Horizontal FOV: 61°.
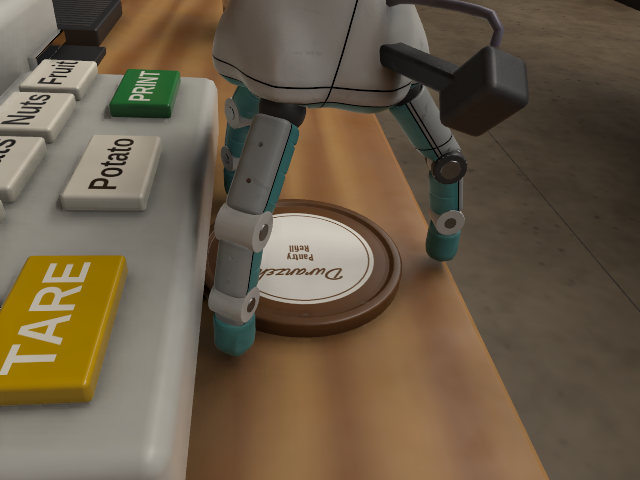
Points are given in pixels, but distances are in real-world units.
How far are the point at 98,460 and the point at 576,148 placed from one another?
9.559 feet

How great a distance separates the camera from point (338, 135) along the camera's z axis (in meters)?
0.458

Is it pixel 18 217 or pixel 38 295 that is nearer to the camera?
pixel 38 295

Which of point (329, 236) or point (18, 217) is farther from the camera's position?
point (329, 236)

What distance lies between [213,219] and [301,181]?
0.254 feet

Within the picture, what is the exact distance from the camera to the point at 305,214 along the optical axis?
0.341 metres

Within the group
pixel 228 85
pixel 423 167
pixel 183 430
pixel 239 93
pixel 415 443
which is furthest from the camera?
pixel 423 167

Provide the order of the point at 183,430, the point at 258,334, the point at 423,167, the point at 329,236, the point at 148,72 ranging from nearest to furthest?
the point at 183,430 → the point at 258,334 → the point at 329,236 → the point at 148,72 → the point at 423,167

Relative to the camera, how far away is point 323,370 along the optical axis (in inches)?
9.82

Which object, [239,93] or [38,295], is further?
[239,93]

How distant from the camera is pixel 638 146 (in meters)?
2.767

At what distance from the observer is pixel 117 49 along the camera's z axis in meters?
0.596

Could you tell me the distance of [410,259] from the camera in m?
0.324

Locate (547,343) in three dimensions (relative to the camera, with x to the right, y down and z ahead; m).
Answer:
(0.651, 0.296, 1.558)

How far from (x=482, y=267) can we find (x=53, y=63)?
5.437ft

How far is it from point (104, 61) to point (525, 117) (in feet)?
9.198

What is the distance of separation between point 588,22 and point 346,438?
5803 millimetres

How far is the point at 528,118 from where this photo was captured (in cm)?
296.5

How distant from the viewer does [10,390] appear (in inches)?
5.82

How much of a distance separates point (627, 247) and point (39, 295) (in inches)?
86.28

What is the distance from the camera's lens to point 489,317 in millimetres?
1629

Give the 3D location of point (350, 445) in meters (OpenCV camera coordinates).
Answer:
(0.012, 0.083, 0.219)

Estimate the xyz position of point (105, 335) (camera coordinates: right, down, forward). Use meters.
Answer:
(-0.066, 0.030, 0.168)
